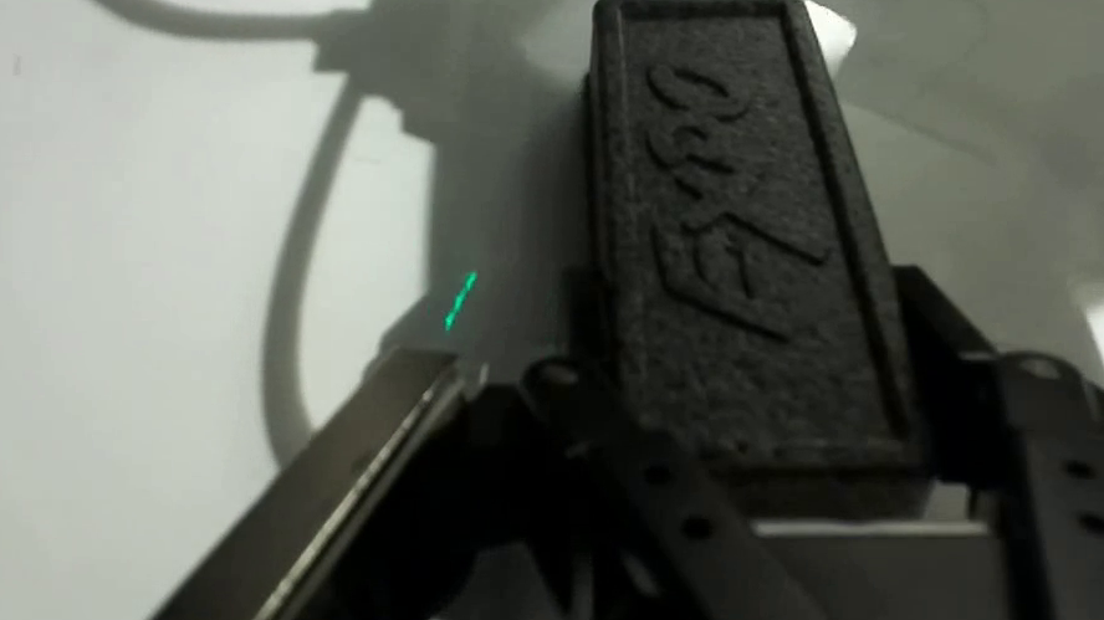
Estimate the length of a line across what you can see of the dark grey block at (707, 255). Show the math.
Physical span ~ 4.9 cm
Opposite edges: (602, 276), (875, 222)
Span in pixels = sqrt((875 - 602)**2 + (276 - 222)**2) = 278 px
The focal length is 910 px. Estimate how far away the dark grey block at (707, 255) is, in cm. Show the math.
Depth = focal length * physical span / span in pixels = 910 * 4.9 / 278 = 16.0 cm
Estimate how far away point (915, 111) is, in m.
0.255
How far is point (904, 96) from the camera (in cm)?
25.8
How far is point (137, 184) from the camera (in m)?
0.181
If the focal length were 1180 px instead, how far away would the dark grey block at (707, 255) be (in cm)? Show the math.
Depth = focal length * physical span / span in pixels = 1180 * 4.9 / 278 = 20.8 cm
